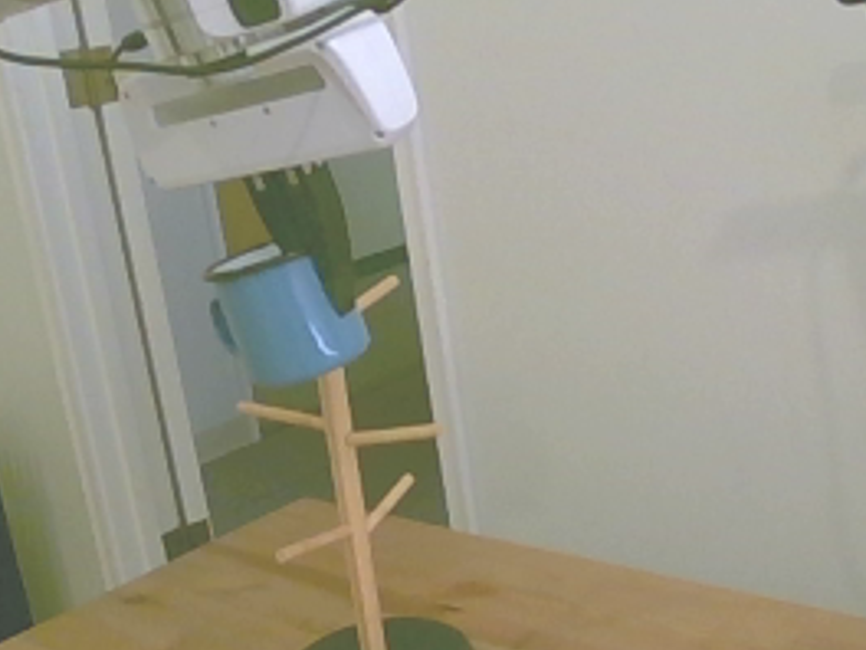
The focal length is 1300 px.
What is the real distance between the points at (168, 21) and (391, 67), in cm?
12.3
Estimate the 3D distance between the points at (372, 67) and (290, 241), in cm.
13.9
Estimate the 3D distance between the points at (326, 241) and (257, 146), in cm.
6.9
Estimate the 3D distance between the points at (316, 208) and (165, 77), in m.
0.117
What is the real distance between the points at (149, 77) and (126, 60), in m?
0.035
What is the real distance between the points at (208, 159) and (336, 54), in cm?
13.6
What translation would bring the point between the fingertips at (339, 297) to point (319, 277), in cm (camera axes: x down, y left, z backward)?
-1.1, 1.0, 1.6
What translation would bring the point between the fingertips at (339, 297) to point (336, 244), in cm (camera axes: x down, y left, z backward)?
-3.1, -0.1, 2.1
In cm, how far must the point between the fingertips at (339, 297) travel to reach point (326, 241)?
4.4
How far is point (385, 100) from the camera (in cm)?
69.7
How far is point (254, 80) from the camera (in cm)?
73.1
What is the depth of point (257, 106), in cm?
73.6
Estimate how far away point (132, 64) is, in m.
0.790
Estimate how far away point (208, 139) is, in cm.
76.9
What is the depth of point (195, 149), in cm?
77.8
